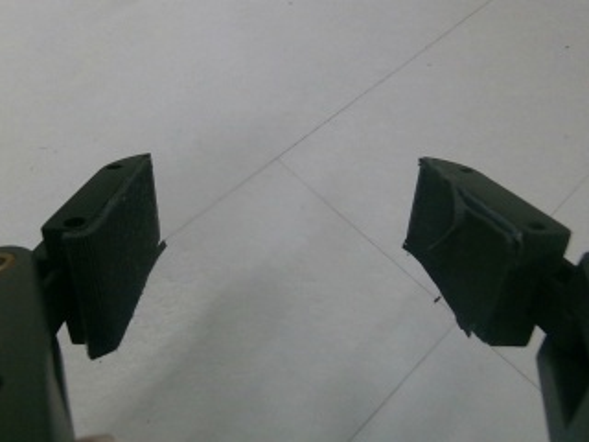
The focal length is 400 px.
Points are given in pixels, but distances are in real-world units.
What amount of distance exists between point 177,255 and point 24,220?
0.216ft

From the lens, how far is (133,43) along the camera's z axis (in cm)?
20.5

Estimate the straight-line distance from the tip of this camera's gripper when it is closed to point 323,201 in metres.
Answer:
0.057

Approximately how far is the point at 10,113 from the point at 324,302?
171 millimetres

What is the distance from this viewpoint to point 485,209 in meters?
0.086

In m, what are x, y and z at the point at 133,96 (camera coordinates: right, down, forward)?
(-0.078, -0.060, 0.186)

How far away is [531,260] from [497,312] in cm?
1.2

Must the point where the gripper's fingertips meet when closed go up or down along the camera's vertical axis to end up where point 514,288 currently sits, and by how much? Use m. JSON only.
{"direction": "down", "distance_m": 0.018}

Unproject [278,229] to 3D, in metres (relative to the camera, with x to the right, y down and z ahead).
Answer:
(-0.006, 0.003, 0.155)

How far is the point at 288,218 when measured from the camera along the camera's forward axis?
15.8cm

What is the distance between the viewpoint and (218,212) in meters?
0.157

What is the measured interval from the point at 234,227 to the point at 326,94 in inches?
3.19

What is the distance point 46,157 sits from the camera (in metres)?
0.167

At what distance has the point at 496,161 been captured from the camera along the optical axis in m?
0.174

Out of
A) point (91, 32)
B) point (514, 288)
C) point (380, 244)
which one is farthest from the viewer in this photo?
point (91, 32)

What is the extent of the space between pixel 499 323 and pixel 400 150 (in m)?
0.104

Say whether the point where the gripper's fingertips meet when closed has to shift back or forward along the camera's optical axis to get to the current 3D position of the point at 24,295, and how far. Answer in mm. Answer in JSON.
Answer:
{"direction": "back", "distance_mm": 45}

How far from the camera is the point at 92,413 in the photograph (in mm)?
120

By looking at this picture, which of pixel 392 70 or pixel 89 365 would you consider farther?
pixel 392 70

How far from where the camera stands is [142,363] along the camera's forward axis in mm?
128

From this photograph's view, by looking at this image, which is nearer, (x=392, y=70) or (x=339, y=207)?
(x=339, y=207)

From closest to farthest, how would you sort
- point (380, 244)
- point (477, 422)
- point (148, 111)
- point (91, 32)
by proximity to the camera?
point (477, 422) < point (380, 244) < point (148, 111) < point (91, 32)

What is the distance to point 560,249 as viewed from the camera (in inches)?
3.12

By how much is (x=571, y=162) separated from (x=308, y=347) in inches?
5.28

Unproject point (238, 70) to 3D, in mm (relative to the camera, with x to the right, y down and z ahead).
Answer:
(-28, -75, 197)

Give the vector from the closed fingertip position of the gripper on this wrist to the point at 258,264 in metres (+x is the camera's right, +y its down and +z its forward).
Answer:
(-0.008, 0.021, 0.040)
